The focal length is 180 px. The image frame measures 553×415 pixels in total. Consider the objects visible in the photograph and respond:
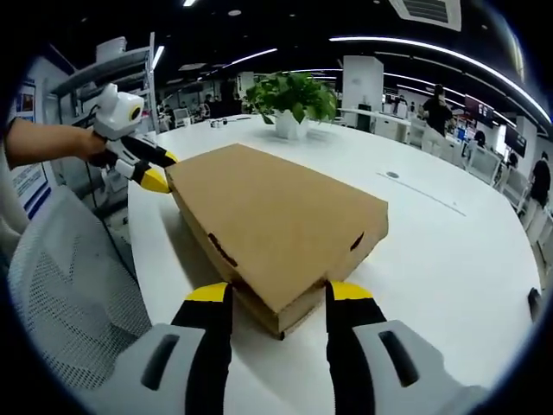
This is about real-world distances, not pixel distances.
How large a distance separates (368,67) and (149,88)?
18.355ft

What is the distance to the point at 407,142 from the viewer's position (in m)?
2.394

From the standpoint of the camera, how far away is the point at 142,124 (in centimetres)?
159.4

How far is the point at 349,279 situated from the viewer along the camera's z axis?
0.634 feet

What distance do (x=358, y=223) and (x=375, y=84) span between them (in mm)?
6032

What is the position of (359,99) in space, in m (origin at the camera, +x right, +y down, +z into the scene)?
(2.475, -3.165, 4.481)

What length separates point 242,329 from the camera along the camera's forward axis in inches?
5.81

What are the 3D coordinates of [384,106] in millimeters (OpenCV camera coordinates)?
(3193, -2916, 4208)

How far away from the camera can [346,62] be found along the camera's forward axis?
408.4 centimetres

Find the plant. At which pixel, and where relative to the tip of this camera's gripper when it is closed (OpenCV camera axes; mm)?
(294,99), offset (49, -434, 457)

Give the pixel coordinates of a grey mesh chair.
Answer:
(69,277)

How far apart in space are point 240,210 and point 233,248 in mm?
42

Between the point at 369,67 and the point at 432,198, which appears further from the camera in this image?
the point at 369,67

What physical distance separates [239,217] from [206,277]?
11.4 centimetres

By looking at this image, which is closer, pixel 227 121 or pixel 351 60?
pixel 227 121

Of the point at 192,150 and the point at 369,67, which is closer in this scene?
the point at 192,150

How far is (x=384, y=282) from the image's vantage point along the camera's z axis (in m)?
0.183

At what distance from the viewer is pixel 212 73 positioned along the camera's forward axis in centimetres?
498.9

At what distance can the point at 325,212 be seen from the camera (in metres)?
0.146
